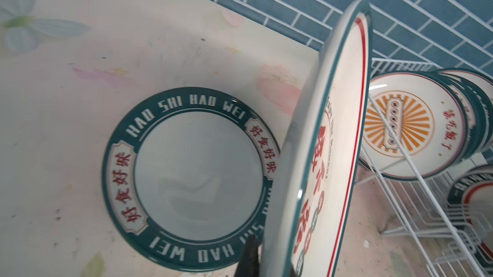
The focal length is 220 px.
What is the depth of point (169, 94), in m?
0.279
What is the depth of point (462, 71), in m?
0.463
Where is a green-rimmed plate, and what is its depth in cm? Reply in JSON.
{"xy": [194, 173], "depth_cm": 27.1}
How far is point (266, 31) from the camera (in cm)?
50.3
